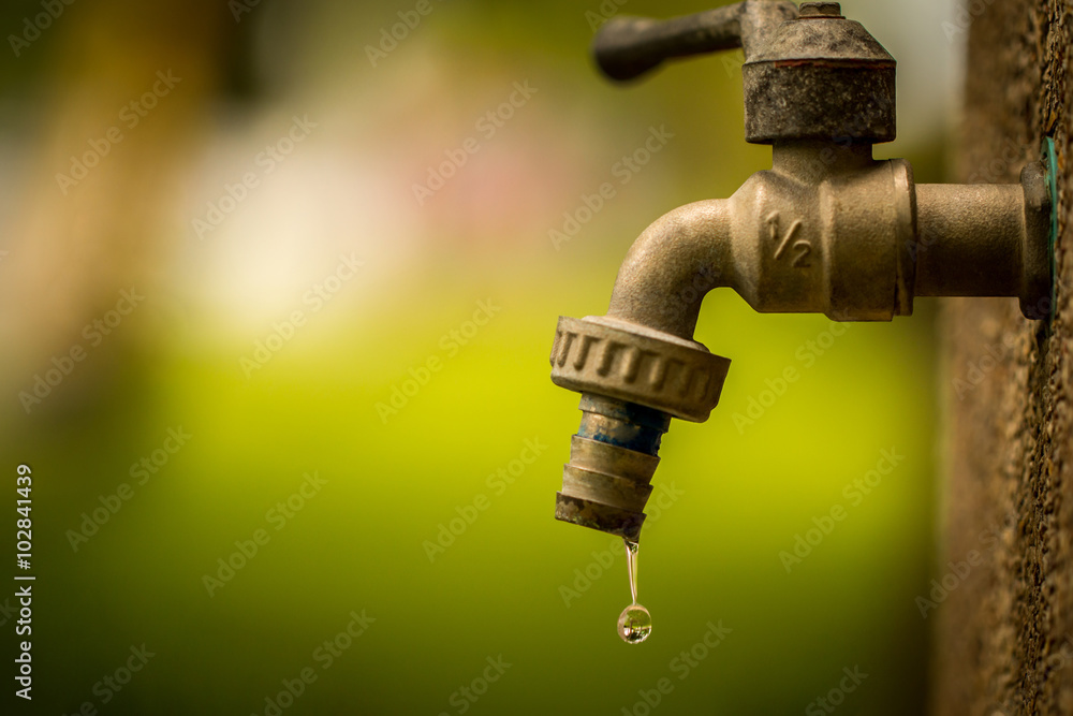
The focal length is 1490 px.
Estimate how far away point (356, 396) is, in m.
0.432
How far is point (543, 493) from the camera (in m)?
0.422
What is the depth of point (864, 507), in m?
0.413
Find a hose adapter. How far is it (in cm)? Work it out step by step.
Position in the image: (625, 413)
Edge pixels: (594, 527), (648, 330)
Apparent size = sqrt((648 - 594)^2 + (527 - 330)^2) = 204 px
True size ≈ 3.5 cm
Depth = focal length * true size / apparent size = 1490 * 3.5 / 204 = 25.6 cm
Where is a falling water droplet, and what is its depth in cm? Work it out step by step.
Position in the image: (634, 611)
Edge pixels: (631, 541), (635, 643)
Apparent size = sqrt((635 - 631)^2 + (643 - 541)^2) = 102 px
True size ≈ 2.1 cm
Depth = focal length * true size / apparent size = 1490 * 2.1 / 102 = 30.7 cm
